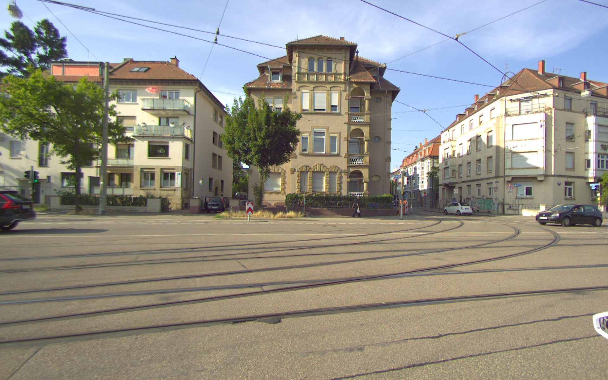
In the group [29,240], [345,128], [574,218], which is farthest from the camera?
[345,128]

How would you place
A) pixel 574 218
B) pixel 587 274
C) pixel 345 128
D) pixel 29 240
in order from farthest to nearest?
pixel 345 128 > pixel 574 218 > pixel 29 240 > pixel 587 274

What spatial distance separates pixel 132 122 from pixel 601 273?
114 feet

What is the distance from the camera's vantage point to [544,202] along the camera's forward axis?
36.6 meters

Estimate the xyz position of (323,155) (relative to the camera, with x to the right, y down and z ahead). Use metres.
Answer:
(1.65, -3.44, 30.51)

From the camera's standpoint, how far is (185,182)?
32.5 m

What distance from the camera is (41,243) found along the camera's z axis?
850 cm

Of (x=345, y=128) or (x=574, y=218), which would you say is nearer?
(x=574, y=218)

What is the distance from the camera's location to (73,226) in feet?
39.9

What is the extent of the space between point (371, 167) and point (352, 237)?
74.2 feet

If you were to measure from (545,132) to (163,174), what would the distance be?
44.1 m

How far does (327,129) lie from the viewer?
30549mm

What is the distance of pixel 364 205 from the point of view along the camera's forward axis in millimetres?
27446

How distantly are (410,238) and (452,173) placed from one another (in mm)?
47788

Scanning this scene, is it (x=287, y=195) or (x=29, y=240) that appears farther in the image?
(x=287, y=195)

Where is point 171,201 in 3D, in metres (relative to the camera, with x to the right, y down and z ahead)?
(-13.30, 0.88, 30.67)

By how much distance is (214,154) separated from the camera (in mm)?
41244

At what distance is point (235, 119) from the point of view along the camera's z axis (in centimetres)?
2206

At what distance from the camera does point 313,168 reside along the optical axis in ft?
100

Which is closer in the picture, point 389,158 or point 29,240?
point 29,240

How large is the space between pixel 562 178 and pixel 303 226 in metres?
38.5

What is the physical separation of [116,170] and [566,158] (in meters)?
51.5

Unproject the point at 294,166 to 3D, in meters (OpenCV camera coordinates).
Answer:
(-1.21, -2.42, 30.57)
